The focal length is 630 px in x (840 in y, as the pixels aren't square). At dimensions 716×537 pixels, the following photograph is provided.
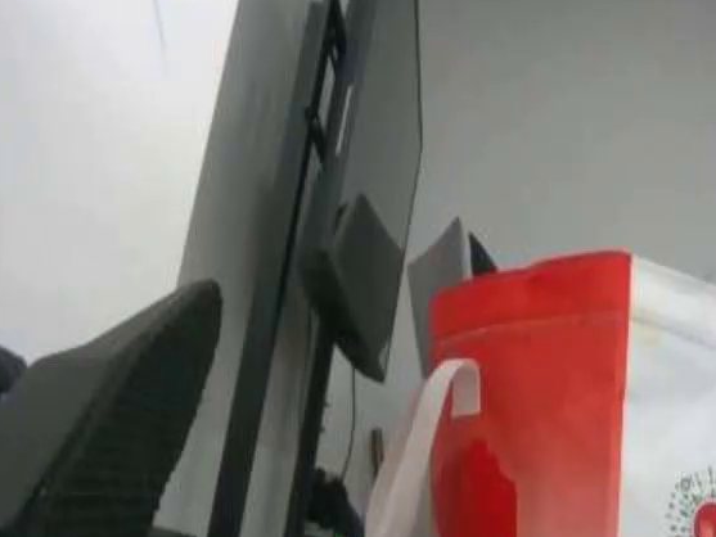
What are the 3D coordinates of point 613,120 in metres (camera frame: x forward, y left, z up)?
(2.979, -1.258, 0.545)

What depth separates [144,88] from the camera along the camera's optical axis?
1.054 meters

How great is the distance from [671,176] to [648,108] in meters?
0.286

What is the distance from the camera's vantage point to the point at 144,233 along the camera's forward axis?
101.1 cm

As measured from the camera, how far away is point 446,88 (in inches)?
124.87

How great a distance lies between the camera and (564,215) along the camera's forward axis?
2.918 m

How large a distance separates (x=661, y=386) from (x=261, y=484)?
1060 mm

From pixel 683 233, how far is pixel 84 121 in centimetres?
262.3

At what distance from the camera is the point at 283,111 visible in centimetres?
134.5

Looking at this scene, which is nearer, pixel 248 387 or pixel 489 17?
pixel 248 387

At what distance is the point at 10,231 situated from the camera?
41.24 inches

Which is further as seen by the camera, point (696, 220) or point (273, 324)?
point (696, 220)

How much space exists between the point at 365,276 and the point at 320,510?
809mm

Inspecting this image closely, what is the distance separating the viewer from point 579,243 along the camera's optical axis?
9.471 feet

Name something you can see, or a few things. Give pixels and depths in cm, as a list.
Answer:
- bag (634, 488): 28.4 cm

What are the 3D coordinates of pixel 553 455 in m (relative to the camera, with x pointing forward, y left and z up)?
(0.300, -0.097, -0.070)

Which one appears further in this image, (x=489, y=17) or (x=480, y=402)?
(x=489, y=17)

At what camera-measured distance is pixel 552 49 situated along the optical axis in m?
3.120
